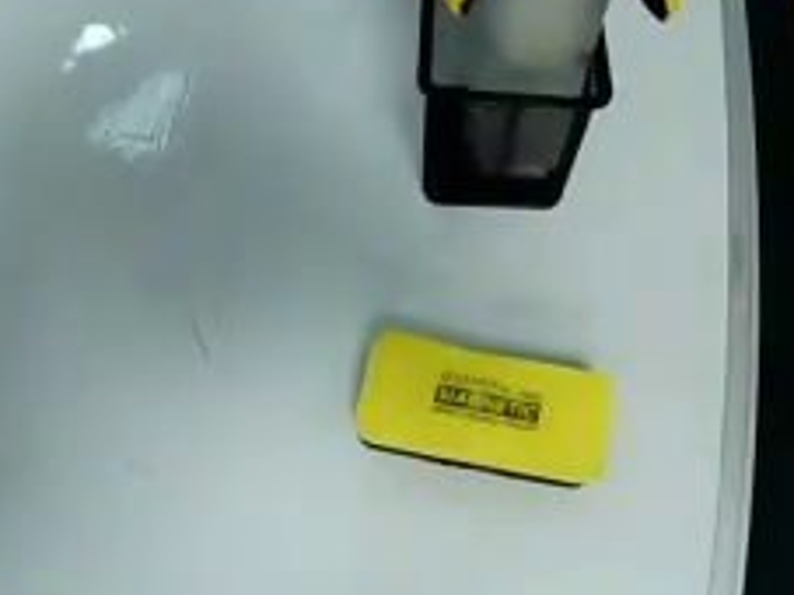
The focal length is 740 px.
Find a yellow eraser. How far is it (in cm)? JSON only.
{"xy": [449, 404], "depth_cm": 31.4}
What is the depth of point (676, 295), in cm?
37.0
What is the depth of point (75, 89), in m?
0.38
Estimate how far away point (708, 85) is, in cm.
42.1
